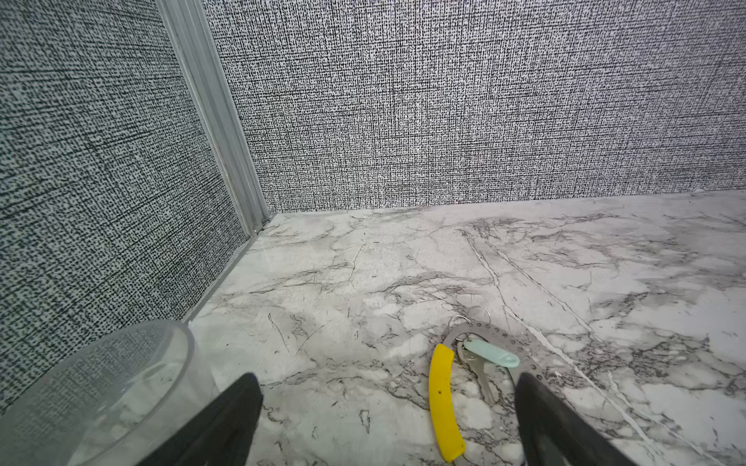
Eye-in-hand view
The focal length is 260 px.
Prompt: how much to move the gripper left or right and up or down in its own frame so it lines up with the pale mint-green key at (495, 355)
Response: right 9.9 cm, then down 9.8 cm

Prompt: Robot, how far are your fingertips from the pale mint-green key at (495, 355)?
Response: approx. 17.1 cm

